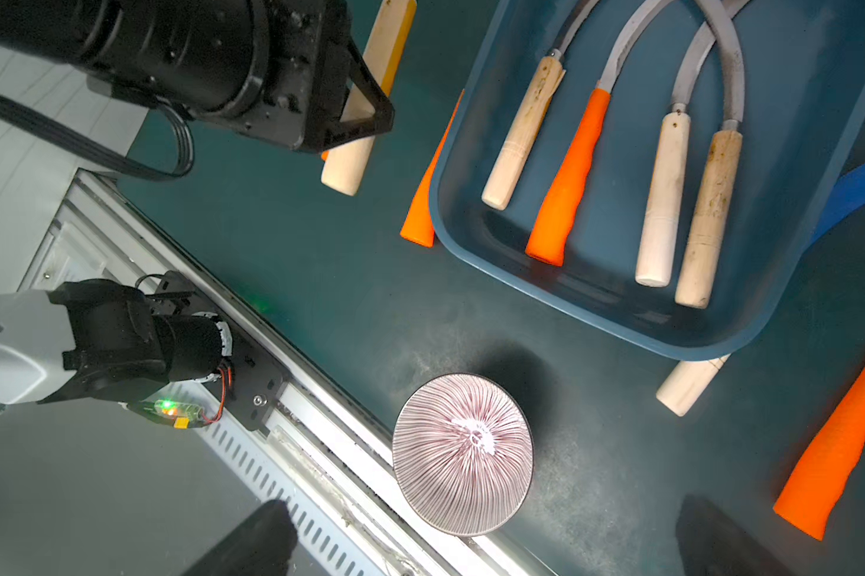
Q: I need to line up with the orange-handled sickle at (568, 189). How far sideways? A rough figure will do. Tell me briefly.
A: Estimate: 8 cm to the right.
Q: How distant is the blue tub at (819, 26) from the gripper fingertips? A rough figure will do. Tell me briefly.
A: Looks like 43 cm.
Q: Please tell me if, in the camera image, the end effector must shift up or down to be aimed at the orange-handled sickle at (568, 189). Tell me briefly.
A: Up, in the image.
